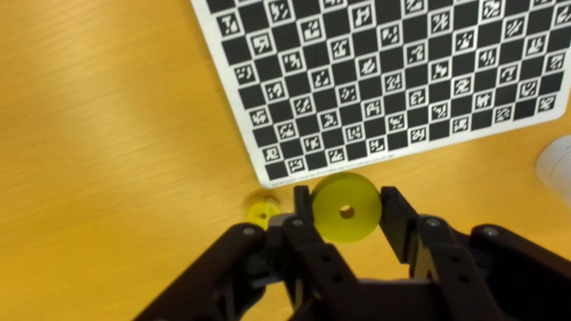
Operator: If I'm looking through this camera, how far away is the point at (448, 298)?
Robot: Close to 7.9 cm.
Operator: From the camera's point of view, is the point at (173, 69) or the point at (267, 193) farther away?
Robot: The point at (267, 193) is the farther one.
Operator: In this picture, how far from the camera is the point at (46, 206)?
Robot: The depth is 33.0 cm.
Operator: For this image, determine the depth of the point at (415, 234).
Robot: The point at (415, 234) sits about 12.4 cm away.
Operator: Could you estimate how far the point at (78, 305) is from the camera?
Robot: The camera is 40.3 cm from the point at (78, 305).
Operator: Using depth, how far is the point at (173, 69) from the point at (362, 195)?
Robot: Just about 19.7 cm.
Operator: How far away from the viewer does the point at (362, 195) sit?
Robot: That's 16.2 cm.
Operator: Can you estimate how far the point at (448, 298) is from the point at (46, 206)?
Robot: approx 37.6 cm
